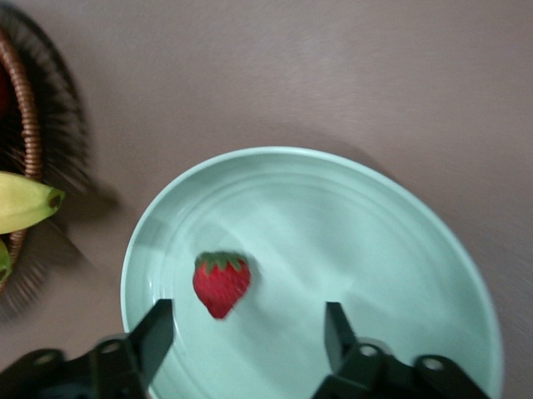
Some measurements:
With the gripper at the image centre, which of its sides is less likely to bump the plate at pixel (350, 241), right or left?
left
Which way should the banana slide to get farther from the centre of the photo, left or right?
left
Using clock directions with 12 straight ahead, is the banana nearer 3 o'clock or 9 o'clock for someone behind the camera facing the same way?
9 o'clock
